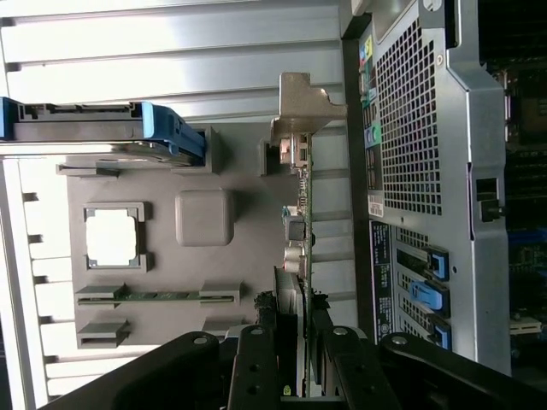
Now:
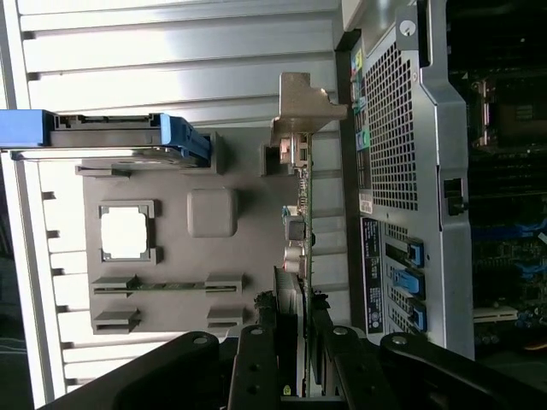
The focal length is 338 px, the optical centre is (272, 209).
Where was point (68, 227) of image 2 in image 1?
[52, 231]
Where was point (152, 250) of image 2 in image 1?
[142, 257]
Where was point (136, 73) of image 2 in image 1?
[125, 64]
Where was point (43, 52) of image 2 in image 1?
[23, 40]
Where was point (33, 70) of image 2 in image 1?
[13, 60]
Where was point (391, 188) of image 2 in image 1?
[406, 189]
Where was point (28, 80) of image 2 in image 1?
[7, 71]
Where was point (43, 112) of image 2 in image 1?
[3, 100]
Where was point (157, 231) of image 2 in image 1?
[148, 235]
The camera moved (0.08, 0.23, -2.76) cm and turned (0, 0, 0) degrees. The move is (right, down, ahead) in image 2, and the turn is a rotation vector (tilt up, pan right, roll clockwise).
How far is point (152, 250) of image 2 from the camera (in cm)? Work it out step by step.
Match in image 1: (142, 257)
Lens distortion: small
Corrected for the turn = (142, 257) rotated by (0, 0, 0) degrees = (142, 257)
Shift in x = 142 - 152 = -10 px
Pixels from centre = 142 - 272 = -130 px
Depth = (focal length · move right - pixels from centre · move ahead) / shift = (338 · 0.08 - (-130) · (-2.76)) / (-10) = (27.04 - 358.8) / (-10) = -331.76 / (-10) = 33.2 cm
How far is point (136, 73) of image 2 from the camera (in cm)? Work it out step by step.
Match in image 1: (125, 64)
Lens distortion: small
Corrected for the turn = (125, 64) rotated by (0, 0, 0) degrees = (125, 64)
Shift in x = 125 - 136 = -11 px
Pixels from centre = 125 - 272 = -147 px
Depth = (focal length · move right - pixels from centre · move ahead) / shift = (338 · 0.08 - (-147) · (-2.76)) / (-11) = (27.04 - 405.72) / (-11) = -378.68 / (-11) = 34.4 cm
